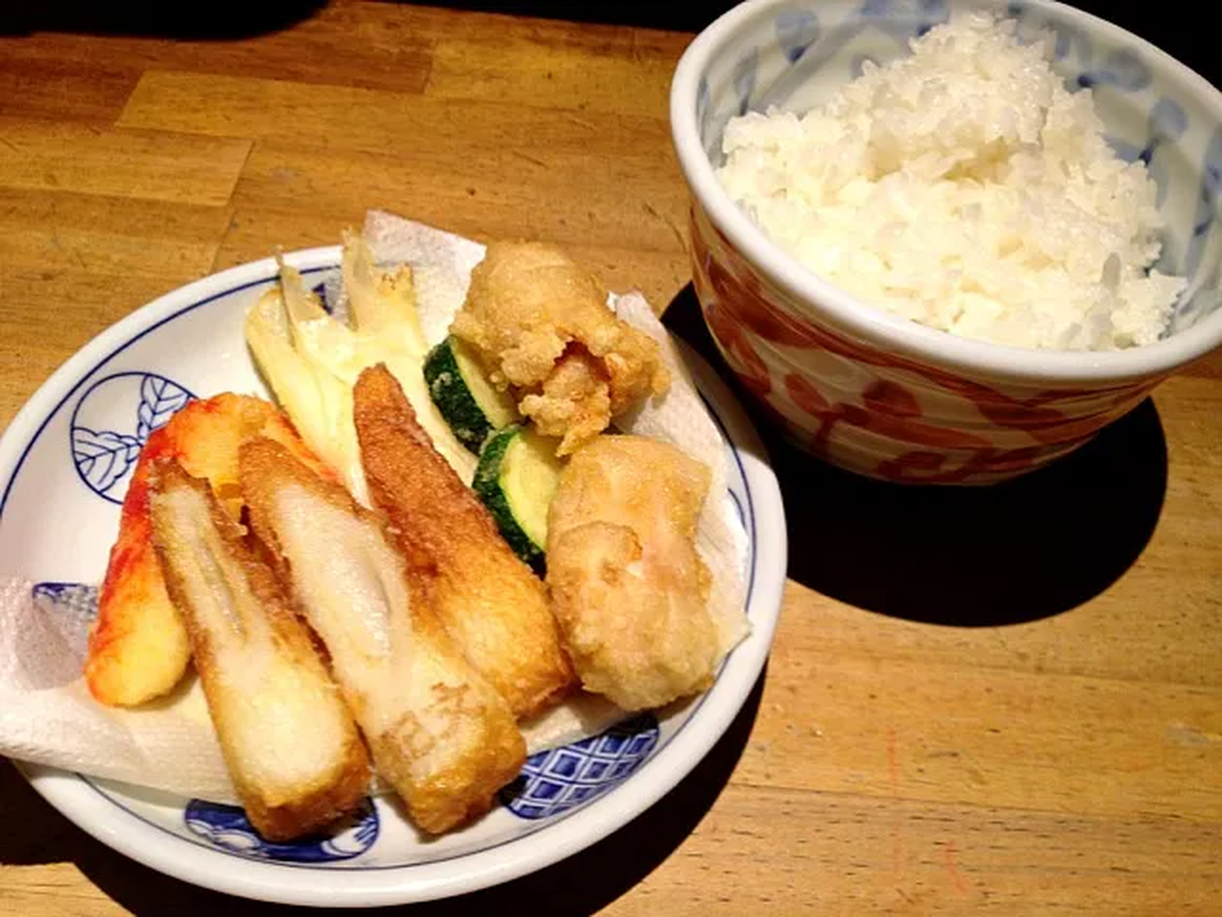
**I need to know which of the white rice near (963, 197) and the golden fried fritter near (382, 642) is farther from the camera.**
white rice

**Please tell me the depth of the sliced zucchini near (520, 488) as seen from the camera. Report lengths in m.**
0.333

